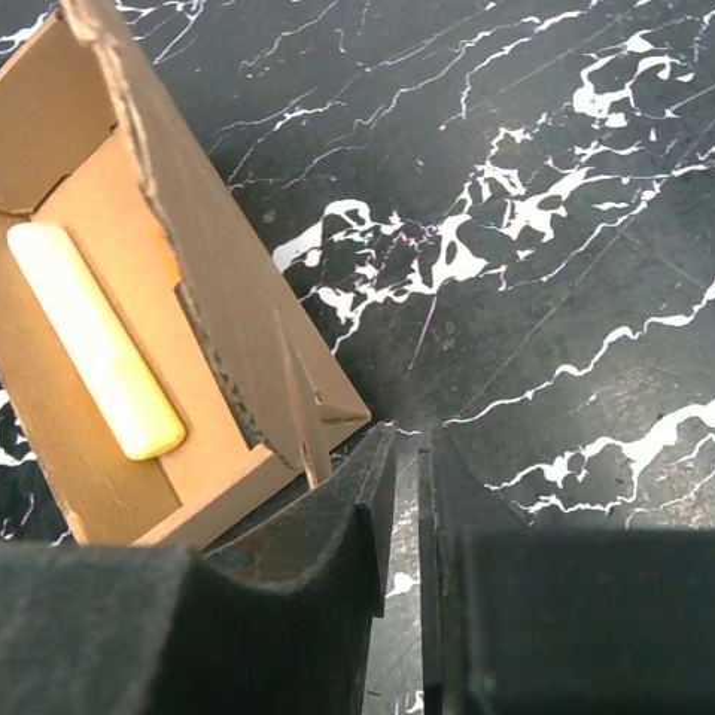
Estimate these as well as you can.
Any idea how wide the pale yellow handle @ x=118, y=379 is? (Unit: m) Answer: About 0.023 meters, judging by the image.
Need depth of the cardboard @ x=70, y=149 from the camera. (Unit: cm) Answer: The depth is 27.2 centimeters.
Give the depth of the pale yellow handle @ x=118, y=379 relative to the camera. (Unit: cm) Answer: Somewhere near 25.7 centimeters.
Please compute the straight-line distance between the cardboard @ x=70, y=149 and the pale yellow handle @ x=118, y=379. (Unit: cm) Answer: ~10.2 centimeters
